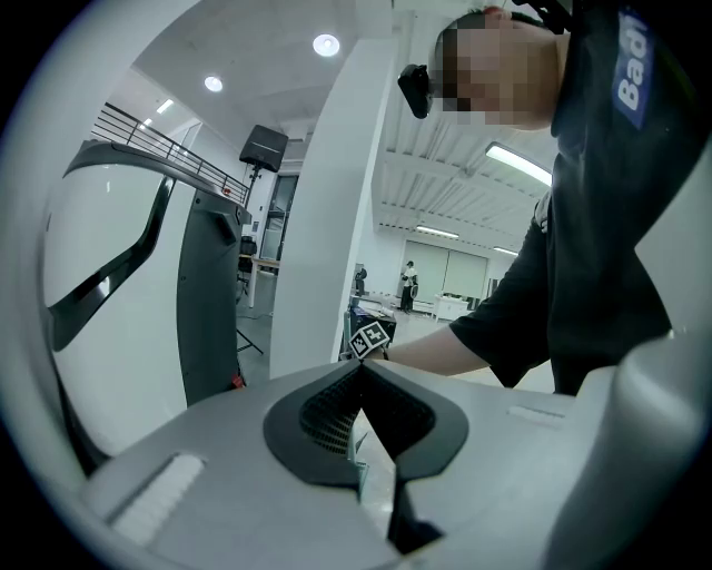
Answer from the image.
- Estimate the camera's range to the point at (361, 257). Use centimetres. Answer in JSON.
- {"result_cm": 583}
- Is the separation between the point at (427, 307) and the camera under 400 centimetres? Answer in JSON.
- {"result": false}
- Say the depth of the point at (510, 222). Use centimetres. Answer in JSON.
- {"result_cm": 288}
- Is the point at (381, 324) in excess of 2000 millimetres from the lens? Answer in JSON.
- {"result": false}
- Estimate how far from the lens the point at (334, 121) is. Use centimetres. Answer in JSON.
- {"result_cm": 52}
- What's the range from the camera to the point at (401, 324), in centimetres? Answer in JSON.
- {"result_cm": 397}
